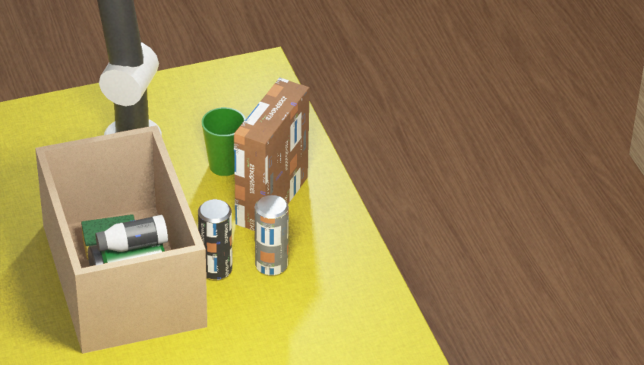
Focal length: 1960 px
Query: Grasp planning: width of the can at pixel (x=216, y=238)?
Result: around 0.05 m
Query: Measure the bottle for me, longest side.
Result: around 0.11 m
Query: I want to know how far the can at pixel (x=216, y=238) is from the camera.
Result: around 3.09 m
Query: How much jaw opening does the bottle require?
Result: around 0.04 m
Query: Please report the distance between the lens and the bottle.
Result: around 3.05 m
